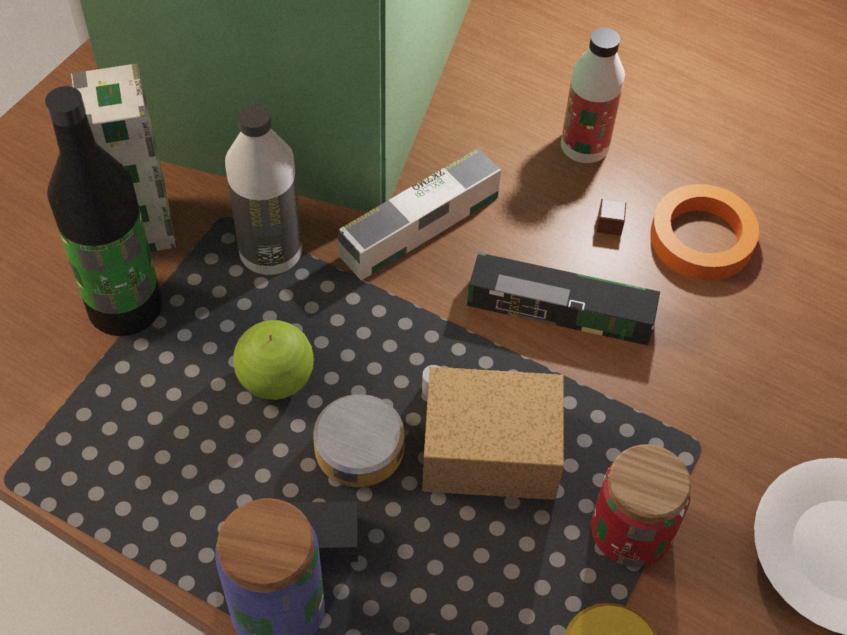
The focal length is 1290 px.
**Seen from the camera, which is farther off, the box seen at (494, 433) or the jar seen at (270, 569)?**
box

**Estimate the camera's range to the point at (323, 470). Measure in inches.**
47.6

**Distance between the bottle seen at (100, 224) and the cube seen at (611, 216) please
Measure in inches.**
21.0

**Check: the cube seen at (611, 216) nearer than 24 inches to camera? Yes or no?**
no

